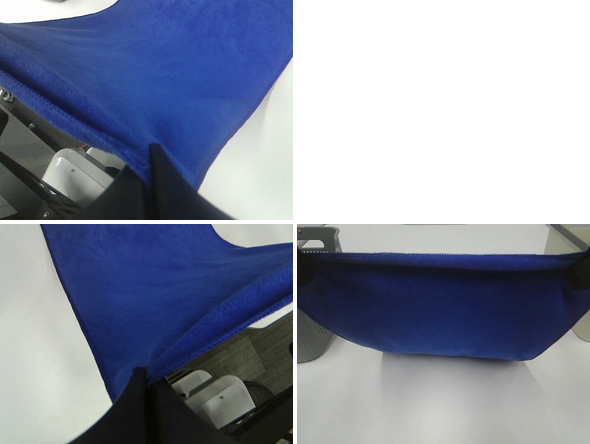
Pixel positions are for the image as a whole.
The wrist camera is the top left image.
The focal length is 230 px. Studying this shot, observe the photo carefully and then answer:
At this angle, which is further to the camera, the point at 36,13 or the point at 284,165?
the point at 36,13

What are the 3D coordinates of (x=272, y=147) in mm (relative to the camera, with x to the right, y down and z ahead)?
(194, 70, 357)

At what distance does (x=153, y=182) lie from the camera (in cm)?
8.8

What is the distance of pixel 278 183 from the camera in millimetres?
346

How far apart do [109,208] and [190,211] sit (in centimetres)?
2.2

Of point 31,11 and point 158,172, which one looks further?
point 31,11

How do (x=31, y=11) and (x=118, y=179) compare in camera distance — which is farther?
(x=31, y=11)

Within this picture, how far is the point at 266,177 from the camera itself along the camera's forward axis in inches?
13.89

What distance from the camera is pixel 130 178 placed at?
0.08 m

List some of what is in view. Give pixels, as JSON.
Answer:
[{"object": "cloth", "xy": [174, 68]}]

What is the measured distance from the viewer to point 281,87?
36.6 centimetres

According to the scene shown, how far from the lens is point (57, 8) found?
58.6 centimetres

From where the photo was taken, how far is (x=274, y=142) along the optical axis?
35.7 cm

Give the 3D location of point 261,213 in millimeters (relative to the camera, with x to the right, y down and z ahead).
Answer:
(173, 166, 347)

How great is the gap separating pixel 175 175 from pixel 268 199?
0.33m

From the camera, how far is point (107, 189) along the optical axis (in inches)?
3.02

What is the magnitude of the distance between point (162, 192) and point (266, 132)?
1.123ft

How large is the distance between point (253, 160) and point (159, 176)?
0.33m
